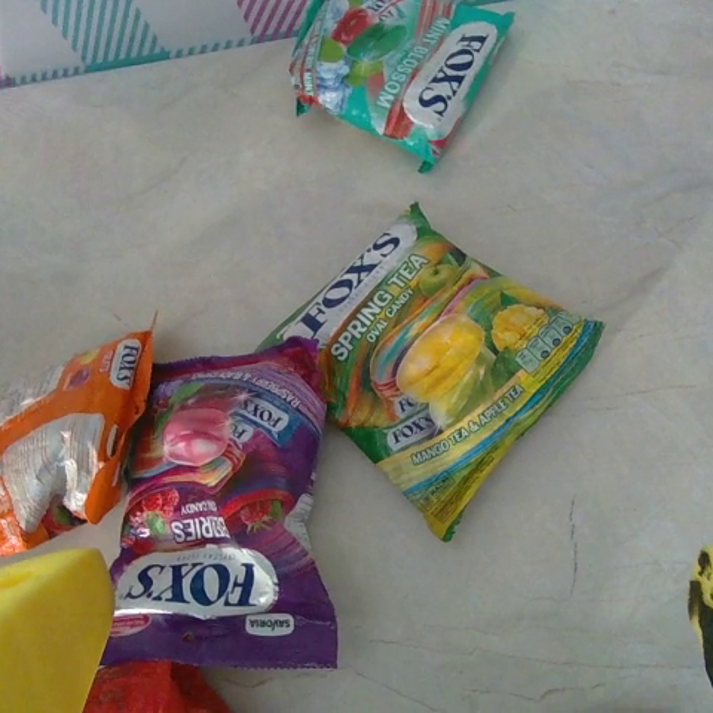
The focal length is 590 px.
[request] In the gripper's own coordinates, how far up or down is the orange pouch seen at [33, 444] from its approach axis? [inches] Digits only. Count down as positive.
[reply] 4.0
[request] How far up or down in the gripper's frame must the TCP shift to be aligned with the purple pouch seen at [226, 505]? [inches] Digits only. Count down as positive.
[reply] 4.2
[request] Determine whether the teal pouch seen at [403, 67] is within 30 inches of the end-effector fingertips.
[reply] Yes.
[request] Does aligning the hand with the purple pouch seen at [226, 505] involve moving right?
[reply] No.
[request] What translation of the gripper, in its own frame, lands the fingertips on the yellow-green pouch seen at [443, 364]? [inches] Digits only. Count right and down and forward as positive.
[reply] [1.0, 2.4, 7.7]
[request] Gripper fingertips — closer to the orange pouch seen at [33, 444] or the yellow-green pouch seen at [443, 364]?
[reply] yellow-green pouch
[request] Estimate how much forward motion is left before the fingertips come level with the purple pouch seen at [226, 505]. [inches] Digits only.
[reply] 5.6
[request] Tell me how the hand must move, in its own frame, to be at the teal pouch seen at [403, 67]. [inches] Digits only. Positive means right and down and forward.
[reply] [0.2, -3.0, 14.3]
